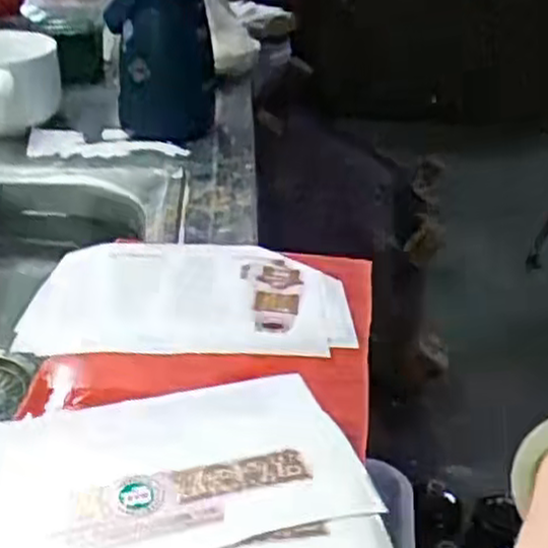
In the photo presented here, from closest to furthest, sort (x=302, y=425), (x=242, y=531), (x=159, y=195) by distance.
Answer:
(x=242, y=531) < (x=302, y=425) < (x=159, y=195)

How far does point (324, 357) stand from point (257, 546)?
18.2cm

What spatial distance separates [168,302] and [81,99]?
0.465m

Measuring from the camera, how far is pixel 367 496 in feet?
1.376

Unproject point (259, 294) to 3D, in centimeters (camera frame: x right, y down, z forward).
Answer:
(-1.1, 1.6, 60.6)

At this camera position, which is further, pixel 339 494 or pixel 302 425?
pixel 302 425

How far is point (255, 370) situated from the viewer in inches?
20.60

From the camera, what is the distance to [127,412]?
18.52 inches

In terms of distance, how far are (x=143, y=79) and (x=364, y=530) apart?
2.074 ft

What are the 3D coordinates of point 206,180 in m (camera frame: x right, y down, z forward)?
(-0.070, -0.097, 0.823)

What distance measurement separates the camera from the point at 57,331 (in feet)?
1.805

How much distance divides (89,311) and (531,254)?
6.422ft

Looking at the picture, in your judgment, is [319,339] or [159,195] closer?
[319,339]

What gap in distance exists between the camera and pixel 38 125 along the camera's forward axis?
0.906m

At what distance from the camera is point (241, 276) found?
0.621 meters

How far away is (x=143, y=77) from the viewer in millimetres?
888

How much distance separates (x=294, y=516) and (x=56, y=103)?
68.0 centimetres

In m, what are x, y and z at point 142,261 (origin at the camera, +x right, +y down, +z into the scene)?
(-0.106, -0.010, 0.633)

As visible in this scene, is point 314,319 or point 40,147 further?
point 40,147

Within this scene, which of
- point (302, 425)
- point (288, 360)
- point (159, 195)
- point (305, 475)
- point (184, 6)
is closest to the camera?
point (305, 475)

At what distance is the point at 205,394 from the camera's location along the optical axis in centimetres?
49.2

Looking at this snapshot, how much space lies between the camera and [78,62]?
114.4 cm

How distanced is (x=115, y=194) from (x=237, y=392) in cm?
37.5
